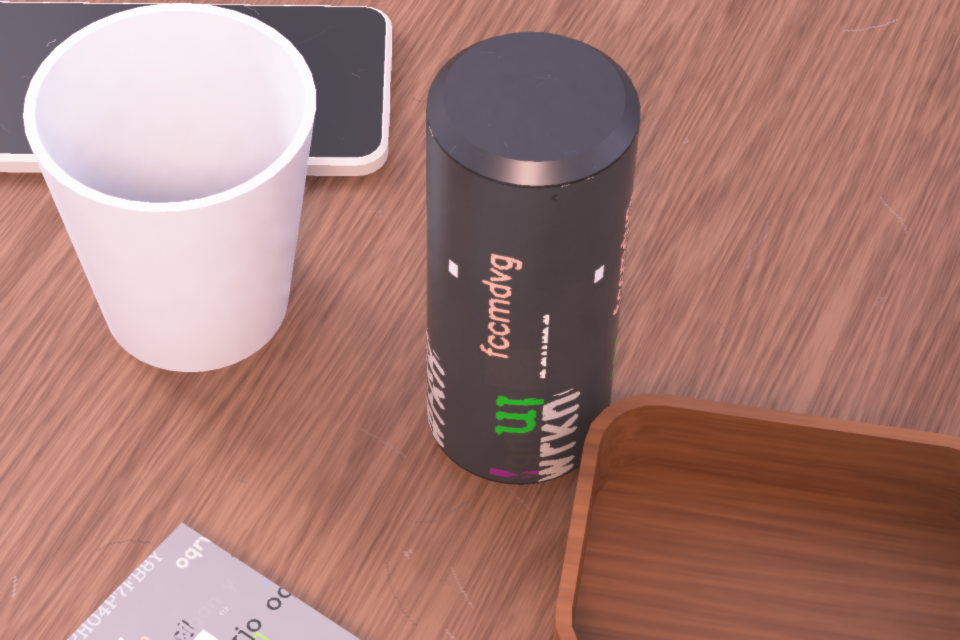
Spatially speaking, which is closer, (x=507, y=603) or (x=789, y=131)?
(x=507, y=603)

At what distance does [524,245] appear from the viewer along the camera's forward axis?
1.769 feet

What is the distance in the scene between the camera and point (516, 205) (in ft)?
1.732

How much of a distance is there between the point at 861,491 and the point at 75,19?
1.010 feet

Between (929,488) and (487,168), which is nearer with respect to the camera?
(487,168)

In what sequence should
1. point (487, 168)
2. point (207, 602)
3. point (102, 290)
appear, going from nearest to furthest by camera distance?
point (487, 168) → point (207, 602) → point (102, 290)

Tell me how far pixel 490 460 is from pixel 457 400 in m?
0.023

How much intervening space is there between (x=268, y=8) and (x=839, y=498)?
0.855ft

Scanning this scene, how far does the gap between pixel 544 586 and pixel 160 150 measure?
177 mm

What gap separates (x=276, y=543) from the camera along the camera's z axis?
0.611 meters

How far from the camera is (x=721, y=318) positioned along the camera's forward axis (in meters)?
0.665

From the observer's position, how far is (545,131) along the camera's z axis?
0.528 meters

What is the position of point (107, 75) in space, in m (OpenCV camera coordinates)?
(-0.108, -0.071, 0.629)

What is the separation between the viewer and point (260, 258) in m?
0.612

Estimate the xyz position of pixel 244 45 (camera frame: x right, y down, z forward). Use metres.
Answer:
(-0.068, -0.079, 0.626)

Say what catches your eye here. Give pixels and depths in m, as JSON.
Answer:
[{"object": "cup", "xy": [175, 142], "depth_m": 0.655}]

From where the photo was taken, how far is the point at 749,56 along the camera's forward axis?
737mm

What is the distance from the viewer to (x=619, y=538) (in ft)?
2.003
